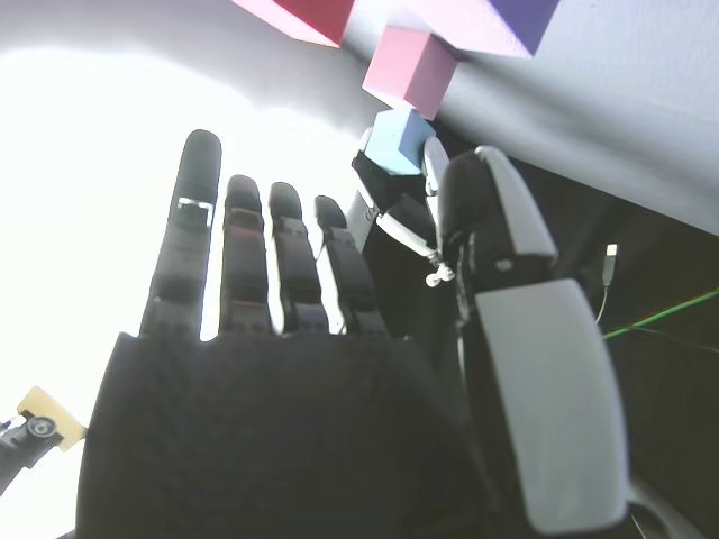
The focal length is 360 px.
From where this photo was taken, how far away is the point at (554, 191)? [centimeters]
Maybe 82.8 centimeters.
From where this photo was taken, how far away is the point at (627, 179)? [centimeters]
Maybe 54.9 centimeters.
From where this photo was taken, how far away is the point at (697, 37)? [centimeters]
Maybe 16.5 centimeters.
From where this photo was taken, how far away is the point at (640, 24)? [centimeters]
Maybe 17.8 centimeters.
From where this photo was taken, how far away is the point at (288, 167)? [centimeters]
Maybe 55.0 centimeters.
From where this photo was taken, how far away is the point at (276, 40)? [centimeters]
Maybe 44.0 centimeters.
